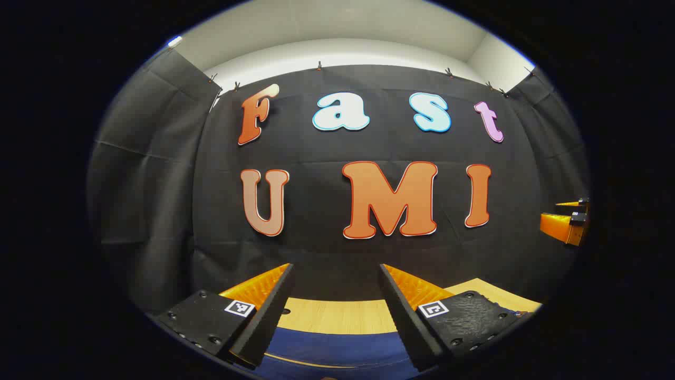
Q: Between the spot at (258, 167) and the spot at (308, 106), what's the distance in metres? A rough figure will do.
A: Approximately 0.41 m
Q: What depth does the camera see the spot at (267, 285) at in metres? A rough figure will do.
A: Approximately 0.10 m
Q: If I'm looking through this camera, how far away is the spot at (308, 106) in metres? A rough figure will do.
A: Approximately 0.70 m
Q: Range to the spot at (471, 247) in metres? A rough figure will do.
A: Approximately 0.59 m
